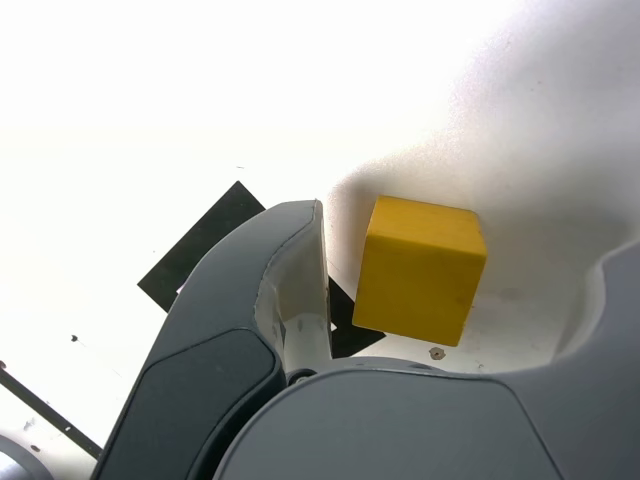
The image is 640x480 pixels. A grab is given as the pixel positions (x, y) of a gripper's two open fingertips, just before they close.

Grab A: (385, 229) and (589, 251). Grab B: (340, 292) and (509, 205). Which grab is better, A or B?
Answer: B

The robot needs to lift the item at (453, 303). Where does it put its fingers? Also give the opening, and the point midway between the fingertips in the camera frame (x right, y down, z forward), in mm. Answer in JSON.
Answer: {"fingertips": [[342, 240], [493, 269]], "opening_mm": 63, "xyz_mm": [41, 6, 164]}

